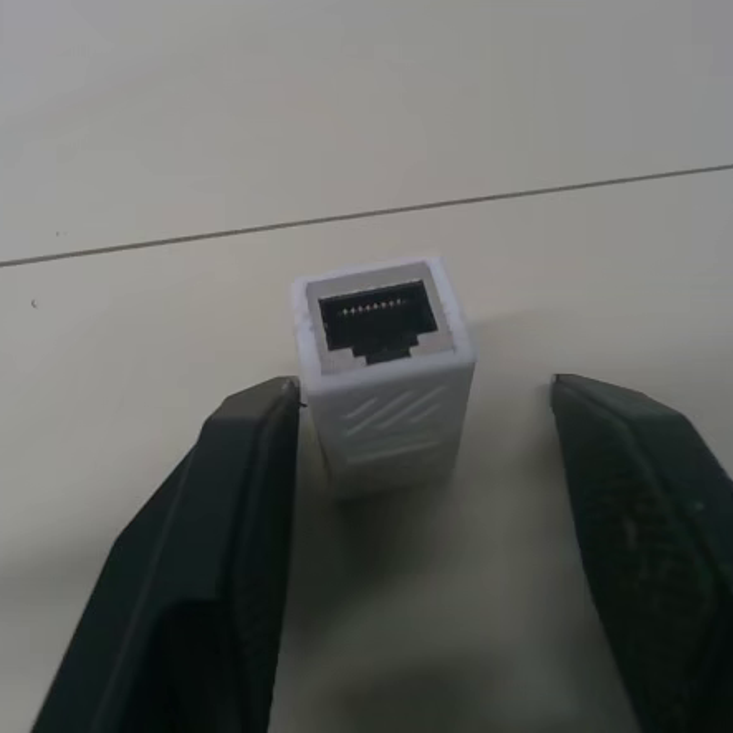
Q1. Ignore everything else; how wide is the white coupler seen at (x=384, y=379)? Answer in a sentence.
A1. From the image, the width of the white coupler seen at (x=384, y=379) is estimated at 2 cm.

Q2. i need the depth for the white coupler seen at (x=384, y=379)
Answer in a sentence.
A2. The camera sees the white coupler seen at (x=384, y=379) at a depth of 8 cm.

